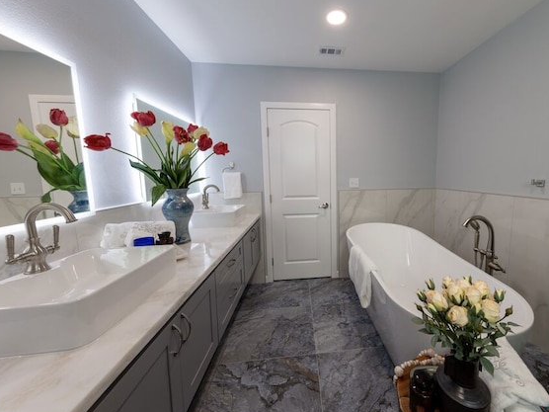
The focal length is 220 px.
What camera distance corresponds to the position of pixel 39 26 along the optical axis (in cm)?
101

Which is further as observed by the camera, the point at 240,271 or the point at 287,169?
the point at 287,169

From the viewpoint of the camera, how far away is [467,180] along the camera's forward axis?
2096 mm

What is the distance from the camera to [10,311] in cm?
63

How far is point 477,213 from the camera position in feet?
6.47

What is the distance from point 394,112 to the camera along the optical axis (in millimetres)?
2452

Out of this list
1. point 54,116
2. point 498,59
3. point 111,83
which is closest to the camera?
point 54,116

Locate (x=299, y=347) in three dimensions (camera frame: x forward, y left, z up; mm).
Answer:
(1668, -202, -1050)

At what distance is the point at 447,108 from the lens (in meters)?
2.32

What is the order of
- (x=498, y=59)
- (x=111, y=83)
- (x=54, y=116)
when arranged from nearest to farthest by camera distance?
(x=54, y=116) → (x=111, y=83) → (x=498, y=59)

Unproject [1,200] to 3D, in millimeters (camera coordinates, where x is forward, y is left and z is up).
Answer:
(912, 1025, 26)

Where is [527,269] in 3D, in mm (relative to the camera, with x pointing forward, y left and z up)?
(1541, -1925, -476)

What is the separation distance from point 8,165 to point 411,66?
3205mm

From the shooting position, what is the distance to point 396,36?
5.86ft

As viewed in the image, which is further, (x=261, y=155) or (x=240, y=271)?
(x=261, y=155)

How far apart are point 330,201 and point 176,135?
180 cm

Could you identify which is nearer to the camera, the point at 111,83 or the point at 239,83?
the point at 111,83

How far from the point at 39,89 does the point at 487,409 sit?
81.6 inches

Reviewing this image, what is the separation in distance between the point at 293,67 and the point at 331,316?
2.58 metres

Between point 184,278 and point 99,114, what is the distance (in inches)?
41.4

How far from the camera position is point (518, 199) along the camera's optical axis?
1.58 metres

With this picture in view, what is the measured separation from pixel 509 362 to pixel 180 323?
3.97ft

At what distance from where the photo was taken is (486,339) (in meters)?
0.64
